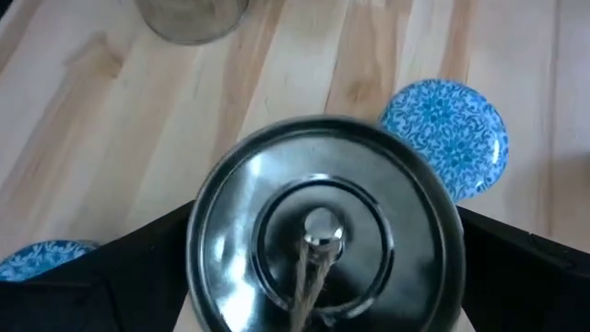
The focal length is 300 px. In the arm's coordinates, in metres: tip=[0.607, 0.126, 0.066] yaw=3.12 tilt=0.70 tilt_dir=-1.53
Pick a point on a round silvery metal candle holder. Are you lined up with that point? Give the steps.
Round silvery metal candle holder: at (322, 230)
Spot straight below the gripper: (322, 215)
Offset right in the image: about -0.002 m
Offset up in the image: about -0.009 m
Image right, in the arm's axes = (cos(yaw), sin(yaw)) = (cos(3.12), sin(3.12)) = (-1.000, 0.022)
Image up, in the arm's axes = (-sin(yaw), cos(yaw)) = (-0.022, -1.000)
Move = offset right * image right + offset up * image up = -0.002 * (-1.000, 0.022) + (-0.009) * (-0.022, -1.000) = (0.002, 0.009) m
Goal = tip + move = (0.607, 0.126) + (0.002, 0.009) = (0.609, 0.135) m
Length of the move = sqrt(0.002^2 + 0.009^2) = 0.009 m
Lined up (within 0.02 m)? 0.009 < 0.02, so yes
